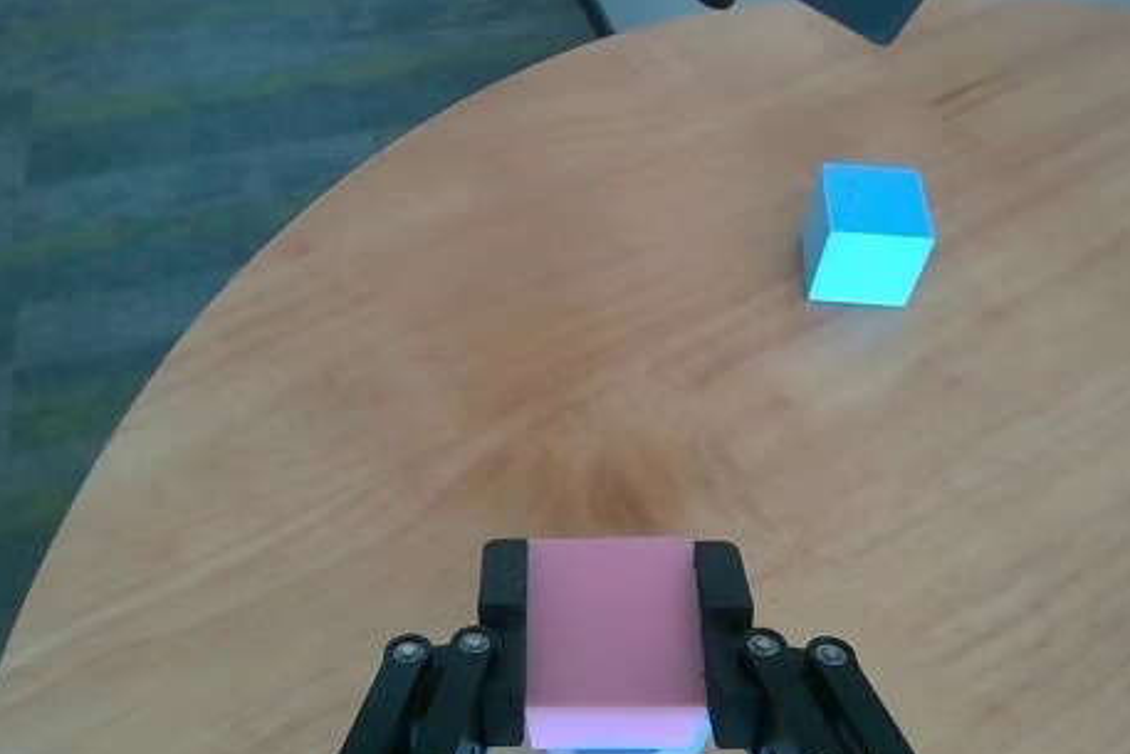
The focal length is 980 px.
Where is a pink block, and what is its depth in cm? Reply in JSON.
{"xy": [614, 668], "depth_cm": 15.9}
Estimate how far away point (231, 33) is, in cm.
166.4
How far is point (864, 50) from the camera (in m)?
0.384
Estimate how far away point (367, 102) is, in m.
1.553
